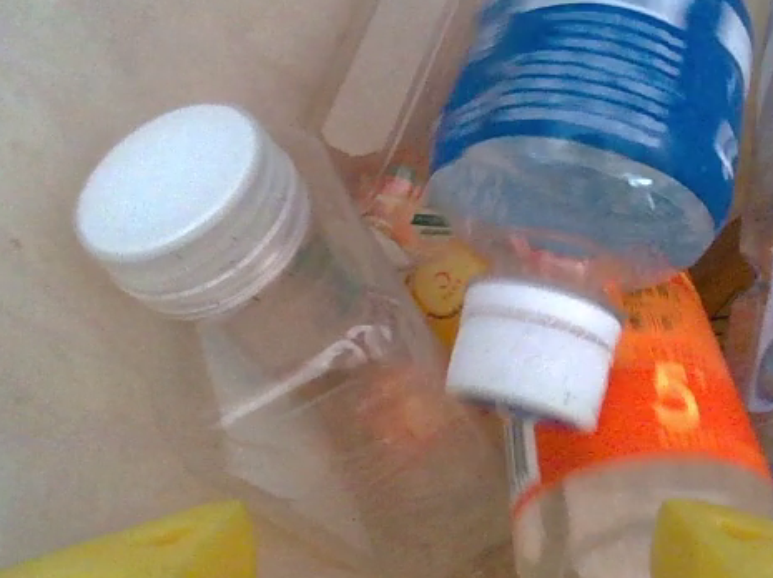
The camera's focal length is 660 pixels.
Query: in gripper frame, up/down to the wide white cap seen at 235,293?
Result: up 0.8 inches
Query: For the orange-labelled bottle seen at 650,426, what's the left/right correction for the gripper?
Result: right 1.6 inches
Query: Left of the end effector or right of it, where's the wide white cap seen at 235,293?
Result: left
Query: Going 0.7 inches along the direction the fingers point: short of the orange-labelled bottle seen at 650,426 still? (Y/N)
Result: Y
